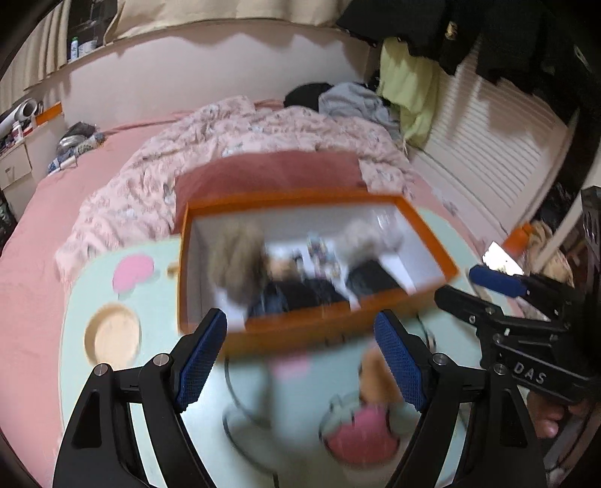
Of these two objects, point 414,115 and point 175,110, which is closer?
point 414,115

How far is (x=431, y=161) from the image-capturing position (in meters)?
0.800

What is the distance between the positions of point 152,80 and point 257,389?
4.433 feet

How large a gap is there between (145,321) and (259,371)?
0.118 meters

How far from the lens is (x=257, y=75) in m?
0.936

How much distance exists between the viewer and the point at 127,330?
0.562ft

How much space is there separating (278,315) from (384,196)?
184mm

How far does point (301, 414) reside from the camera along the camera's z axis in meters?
0.147

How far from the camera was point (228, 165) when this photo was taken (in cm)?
33.0

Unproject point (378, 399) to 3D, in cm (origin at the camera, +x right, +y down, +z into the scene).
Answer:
(5.9, 11.0, 14.1)

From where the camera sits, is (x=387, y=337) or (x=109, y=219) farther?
(x=109, y=219)

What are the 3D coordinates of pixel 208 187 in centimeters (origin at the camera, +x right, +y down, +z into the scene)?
(-12.5, -8.9, 29.4)

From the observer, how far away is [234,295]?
0.179 metres

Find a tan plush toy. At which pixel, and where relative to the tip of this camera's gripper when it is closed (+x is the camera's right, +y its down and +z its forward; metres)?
(379, 375), offset (0.060, 0.056, 0.015)

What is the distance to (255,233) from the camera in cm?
18.1

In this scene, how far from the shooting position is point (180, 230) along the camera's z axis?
0.854 feet

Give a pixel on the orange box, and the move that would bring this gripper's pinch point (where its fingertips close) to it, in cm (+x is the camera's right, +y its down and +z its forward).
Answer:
(319, 334), offset (1.7, 3.0, 4.1)

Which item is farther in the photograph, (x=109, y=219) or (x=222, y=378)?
(x=109, y=219)

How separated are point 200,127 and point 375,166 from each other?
66.5 centimetres
